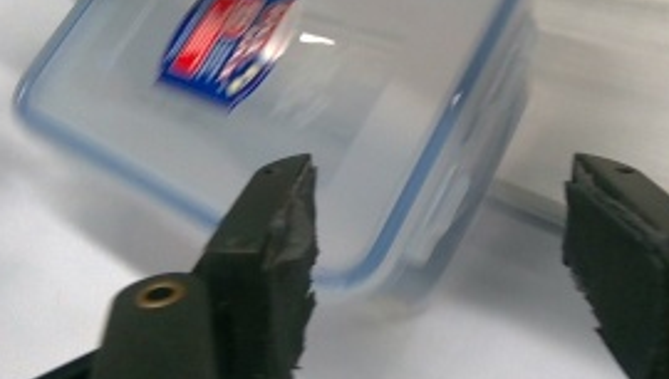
(1) Tell me the distance from the viewpoint to pixel (608, 174). Use cm. A rough figure will do.
Solution: 9 cm.
(2) How far is pixel (132, 90) from where the picture was taken in cm? A rough figure will do.
Solution: 22 cm.
(3) Give the 3D distance separating pixel (613, 253) and pixel (494, 189). Use cm. A rough figure will do.
Solution: 14 cm.
(4) By how much does the camera's distance to pixel (494, 189) exceed its distance to pixel (660, 330) in cm? A rough figure will do.
Solution: 15 cm.
(5) Tell me how far into the scene pixel (80, 226) sits, measured from the camera. Use cm. A rough figure will do.
Solution: 28 cm.
(6) I'd like the distance from the camera to pixel (613, 253). Use cm. A rough figure will do.
Solution: 8 cm.
(7) What depth does the camera see pixel (306, 211) at in cm? A rough figure will do.
Solution: 10 cm.
